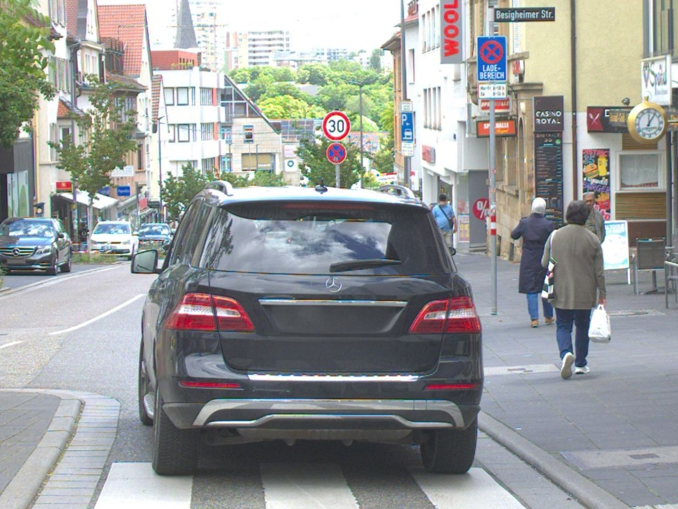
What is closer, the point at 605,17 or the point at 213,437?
the point at 213,437

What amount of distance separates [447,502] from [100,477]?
7.35ft

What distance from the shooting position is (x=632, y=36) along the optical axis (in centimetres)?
4543

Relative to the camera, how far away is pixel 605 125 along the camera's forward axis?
1795 inches

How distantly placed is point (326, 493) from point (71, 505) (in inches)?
58.3

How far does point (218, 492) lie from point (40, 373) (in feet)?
28.4

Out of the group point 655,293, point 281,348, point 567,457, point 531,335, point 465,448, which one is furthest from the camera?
point 655,293

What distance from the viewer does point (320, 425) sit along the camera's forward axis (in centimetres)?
1083

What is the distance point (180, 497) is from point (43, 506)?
82cm

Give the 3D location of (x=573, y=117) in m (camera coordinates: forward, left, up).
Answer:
(45.17, -5.34, 3.09)

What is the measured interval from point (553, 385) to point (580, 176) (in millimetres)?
28212

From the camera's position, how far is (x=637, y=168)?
45.8 m

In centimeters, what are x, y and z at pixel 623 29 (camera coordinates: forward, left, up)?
(4543, -651, 511)

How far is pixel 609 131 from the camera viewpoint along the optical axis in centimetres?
4539

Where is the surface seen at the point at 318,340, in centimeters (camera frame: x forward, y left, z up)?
(1093, 11, -47)

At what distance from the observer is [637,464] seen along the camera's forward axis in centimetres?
1257

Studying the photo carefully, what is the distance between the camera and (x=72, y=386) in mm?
18075

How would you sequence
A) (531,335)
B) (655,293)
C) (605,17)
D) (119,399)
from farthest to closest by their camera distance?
(605,17) > (655,293) > (531,335) > (119,399)

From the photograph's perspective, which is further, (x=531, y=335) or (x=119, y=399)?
(x=531, y=335)

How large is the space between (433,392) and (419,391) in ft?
0.31

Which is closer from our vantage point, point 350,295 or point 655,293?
point 350,295

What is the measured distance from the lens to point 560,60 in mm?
45446

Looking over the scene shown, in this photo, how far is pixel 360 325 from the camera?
35.9 feet
